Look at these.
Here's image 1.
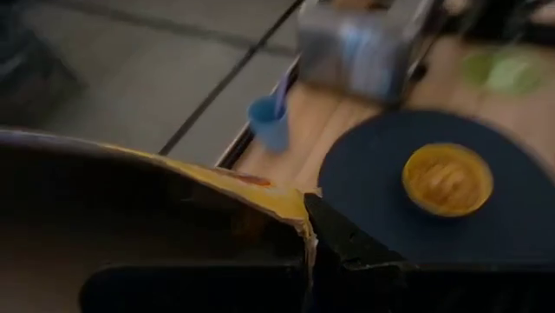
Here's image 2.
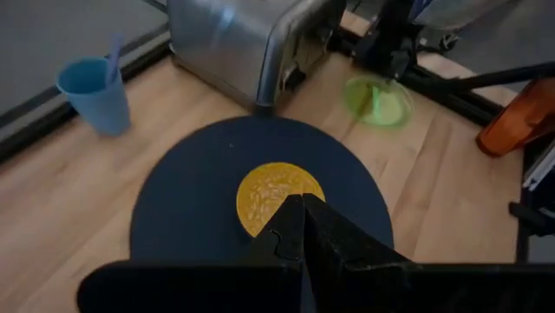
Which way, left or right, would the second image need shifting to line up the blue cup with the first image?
Right
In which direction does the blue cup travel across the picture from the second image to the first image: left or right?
Right
